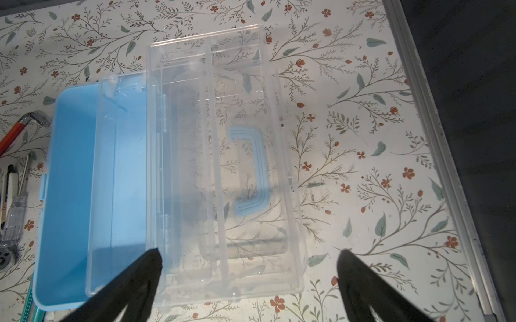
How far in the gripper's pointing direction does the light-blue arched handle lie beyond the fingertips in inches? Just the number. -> 8.8
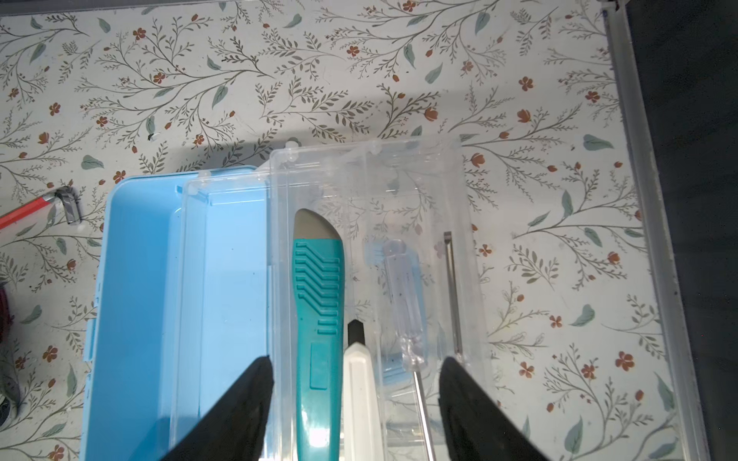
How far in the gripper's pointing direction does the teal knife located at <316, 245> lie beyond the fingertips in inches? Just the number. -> 3.1
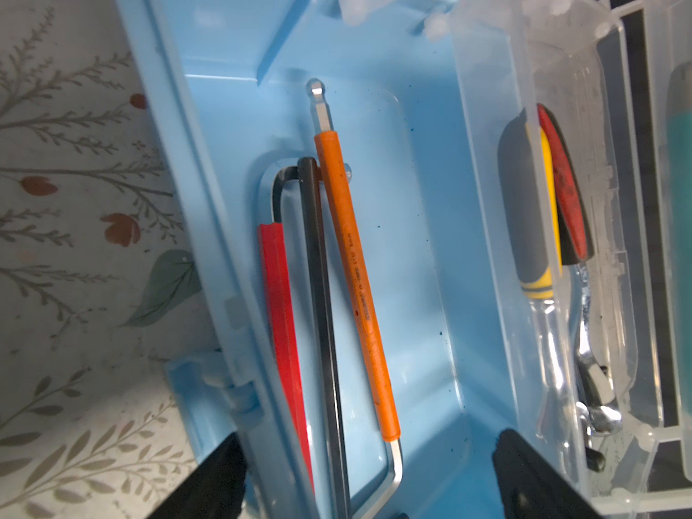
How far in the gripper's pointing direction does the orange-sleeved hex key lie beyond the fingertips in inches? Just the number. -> 3.5
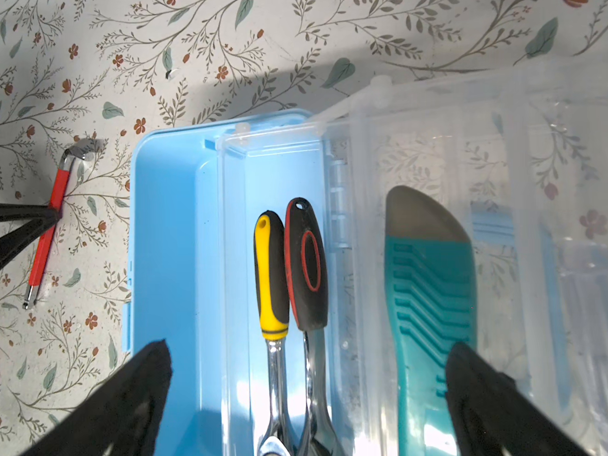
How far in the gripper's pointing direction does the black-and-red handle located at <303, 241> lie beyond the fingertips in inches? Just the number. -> 3.0
